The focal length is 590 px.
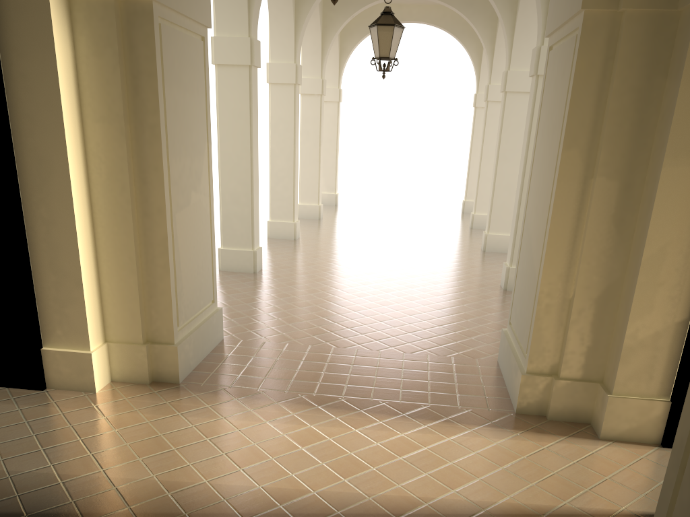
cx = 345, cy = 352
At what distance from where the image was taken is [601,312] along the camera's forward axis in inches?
214

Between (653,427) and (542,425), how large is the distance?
96 centimetres

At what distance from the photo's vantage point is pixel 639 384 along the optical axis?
17.4 feet

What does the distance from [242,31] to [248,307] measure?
4.73 m

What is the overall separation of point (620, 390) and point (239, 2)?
28.0 feet

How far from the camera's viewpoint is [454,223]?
1867 centimetres

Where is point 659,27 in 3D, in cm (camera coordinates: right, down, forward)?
(246, -254, 462)

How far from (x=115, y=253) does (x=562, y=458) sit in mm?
4606

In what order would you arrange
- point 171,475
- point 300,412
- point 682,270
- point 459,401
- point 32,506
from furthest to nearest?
point 459,401 > point 300,412 > point 682,270 > point 171,475 > point 32,506

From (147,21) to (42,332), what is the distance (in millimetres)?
3059

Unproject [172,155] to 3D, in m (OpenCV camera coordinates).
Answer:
(-1.68, -1.92, 5.75)

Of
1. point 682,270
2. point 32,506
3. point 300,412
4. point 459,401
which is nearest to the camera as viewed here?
point 32,506

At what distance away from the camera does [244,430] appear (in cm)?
536

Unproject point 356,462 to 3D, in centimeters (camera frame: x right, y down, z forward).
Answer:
(9, 92, 492)

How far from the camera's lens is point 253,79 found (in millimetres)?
10119

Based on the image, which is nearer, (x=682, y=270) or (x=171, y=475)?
(x=171, y=475)

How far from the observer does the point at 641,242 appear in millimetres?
4990

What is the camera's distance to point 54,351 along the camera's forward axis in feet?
19.2

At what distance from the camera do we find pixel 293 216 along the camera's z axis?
14.6 m

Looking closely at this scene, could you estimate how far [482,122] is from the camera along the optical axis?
66.9 feet

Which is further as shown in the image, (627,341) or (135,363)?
(135,363)

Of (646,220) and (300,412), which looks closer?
(646,220)

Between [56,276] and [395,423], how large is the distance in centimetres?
353
